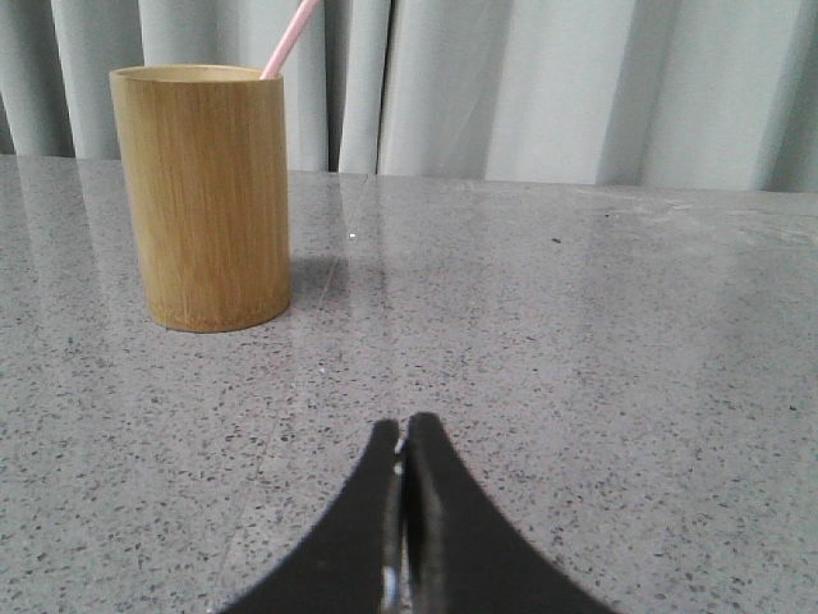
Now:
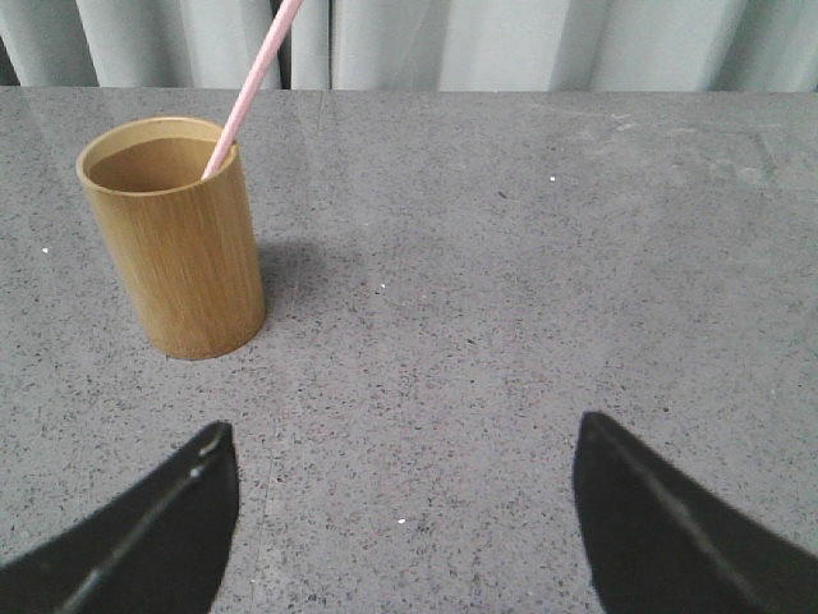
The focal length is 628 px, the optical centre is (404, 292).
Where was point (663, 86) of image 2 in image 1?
[714, 187]
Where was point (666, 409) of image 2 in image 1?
[793, 409]
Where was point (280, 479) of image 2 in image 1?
[285, 438]
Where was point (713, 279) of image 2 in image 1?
[815, 308]
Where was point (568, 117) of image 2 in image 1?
[618, 198]
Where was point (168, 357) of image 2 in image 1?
[168, 329]
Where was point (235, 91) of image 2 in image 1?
hidden
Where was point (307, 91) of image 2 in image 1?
[352, 173]
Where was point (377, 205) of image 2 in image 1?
[420, 240]
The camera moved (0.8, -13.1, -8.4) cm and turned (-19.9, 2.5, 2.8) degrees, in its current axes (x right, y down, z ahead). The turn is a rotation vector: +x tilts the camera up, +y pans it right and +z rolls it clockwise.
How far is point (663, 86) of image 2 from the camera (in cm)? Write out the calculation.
In image 1: (714, 187)
Lens distortion: small
Corrected for the turn = (714, 187) rotated by (19.9, -2.5, -2.8) degrees = (708, -74)
Disparity in y = -74 - 86 = -160 px
Pixels from centre = -74 - 292 = -366 px
Depth = (focal length * move down - pixels from centre * move ahead) / disparity = (628 * (-13.1) - (-366) * (-8.4)) / (-160) = (-8226.8 - 3074.4) / (-160) = -11301.2 / (-160) = 70.6 cm
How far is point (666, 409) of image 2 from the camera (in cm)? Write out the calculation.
In image 1: (793, 409)
Lens distortion: small
Corrected for the turn = (793, 409) rotated by (19.9, -2.5, -2.8) degrees = (756, 170)
Disparity in y = 170 - 409 = -239 px
Pixels from centre = 170 - 292 = -122 px
Depth = (focal length * move down - pixels from centre * move ahead) / disparity = (628 * (-13.1) - (-122) * (-8.4)) / (-239) = (-8226.8 - 1024.8) / (-239) = -9251.6 / (-239) = 38.7 cm
